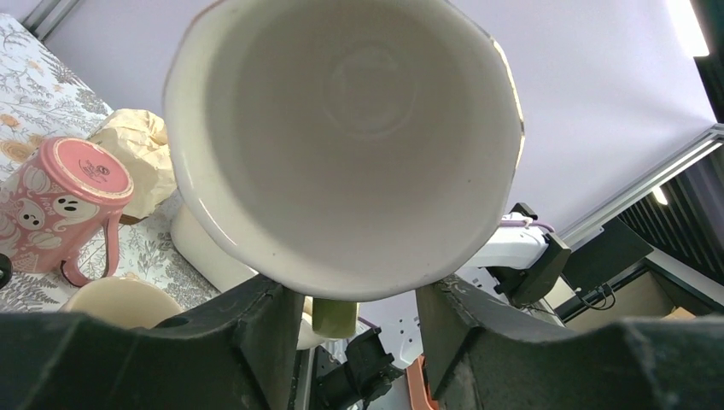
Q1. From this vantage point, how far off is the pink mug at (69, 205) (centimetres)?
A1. 32.9

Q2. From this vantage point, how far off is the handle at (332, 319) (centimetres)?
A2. 12.5

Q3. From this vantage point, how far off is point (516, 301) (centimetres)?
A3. 50.9

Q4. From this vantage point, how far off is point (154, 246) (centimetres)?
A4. 52.3

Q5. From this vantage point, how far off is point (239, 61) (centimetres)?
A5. 8.2

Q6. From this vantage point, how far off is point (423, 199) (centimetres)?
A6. 9.8

